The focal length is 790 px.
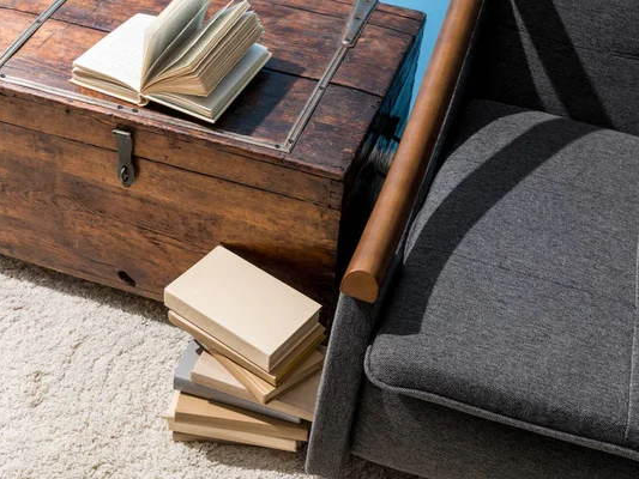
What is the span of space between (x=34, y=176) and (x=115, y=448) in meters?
0.56

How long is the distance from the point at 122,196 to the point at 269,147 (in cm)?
34

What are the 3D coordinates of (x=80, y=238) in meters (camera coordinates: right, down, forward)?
(-0.49, 0.00, 1.62)

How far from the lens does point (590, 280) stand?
1227 millimetres

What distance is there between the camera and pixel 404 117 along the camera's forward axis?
1.89 meters

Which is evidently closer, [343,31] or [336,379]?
[336,379]

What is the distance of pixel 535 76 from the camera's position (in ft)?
5.19

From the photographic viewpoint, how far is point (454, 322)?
115 cm

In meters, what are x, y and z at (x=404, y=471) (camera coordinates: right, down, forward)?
(0.14, 0.39, 1.31)

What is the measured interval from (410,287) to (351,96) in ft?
1.44

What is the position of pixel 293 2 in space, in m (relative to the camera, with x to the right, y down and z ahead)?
(-0.06, -0.50, 1.67)

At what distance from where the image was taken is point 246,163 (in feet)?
4.51

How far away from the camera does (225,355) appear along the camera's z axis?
1354 millimetres

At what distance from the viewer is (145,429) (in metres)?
1.47

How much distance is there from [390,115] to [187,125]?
0.46m

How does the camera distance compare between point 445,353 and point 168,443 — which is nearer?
point 445,353

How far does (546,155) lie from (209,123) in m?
0.62

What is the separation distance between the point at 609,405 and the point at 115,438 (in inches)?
34.2

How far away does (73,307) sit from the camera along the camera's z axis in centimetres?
166

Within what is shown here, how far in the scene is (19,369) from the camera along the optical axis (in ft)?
5.06

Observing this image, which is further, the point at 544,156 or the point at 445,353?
the point at 544,156
